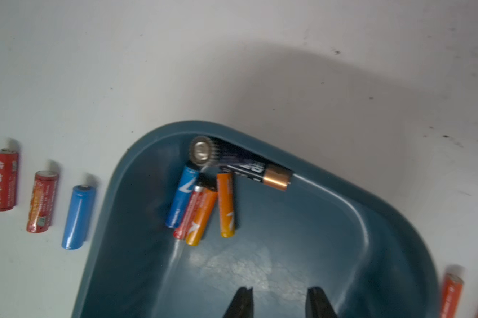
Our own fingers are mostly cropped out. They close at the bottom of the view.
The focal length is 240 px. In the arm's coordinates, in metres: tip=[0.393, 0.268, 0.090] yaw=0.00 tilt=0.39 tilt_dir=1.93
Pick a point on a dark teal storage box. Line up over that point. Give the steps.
Dark teal storage box: pixel (319, 234)
Going straight down, the gripper lands at: (289, 227)
Gap right in the picture ≈ 0.021 m
Gap up in the picture ≈ -0.003 m
Picture right, in the arm's axes = (cos(yaw), sin(yaw)) = (cos(0.00), sin(0.00)) = (1.000, 0.000)
Picture up, in the arm's axes = (-sin(yaw), cos(yaw)) = (0.000, 1.000)
Move = gap right × picture right + gap up × picture up = 0.021 × (1.000, 0.000) + (-0.003) × (0.000, 1.000) = (0.021, -0.003) m
Target = tip + move = (0.393, 0.268) + (0.021, -0.003) = (0.414, 0.265) m
Length of the move = √(0.021² + (-0.003)²) = 0.021 m
Lined up already (within 0.02 m)? 0.021 ≥ 0.02, so no
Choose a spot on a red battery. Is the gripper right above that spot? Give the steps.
Red battery: pixel (4, 157)
Going straight down, the gripper lands at: (289, 227)
Gap right in the picture ≈ -0.230 m
Gap up in the picture ≈ 0.043 m
Picture right, in the arm's axes = (cos(yaw), sin(yaw)) = (cos(0.00), sin(0.00)) = (1.000, 0.000)
Picture up, in the arm's axes = (-sin(yaw), cos(yaw)) = (0.000, 1.000)
Move = gap right × picture right + gap up × picture up = -0.230 × (1.000, 0.000) + 0.043 × (0.000, 1.000) = (-0.230, 0.043) m
Target = tip + move = (0.393, 0.268) + (-0.230, 0.043) = (0.163, 0.311) m
Length of the move = √((-0.230)² + 0.043²) = 0.234 m
Lined up (within 0.02 m)? 0.234 ≥ 0.02, so no
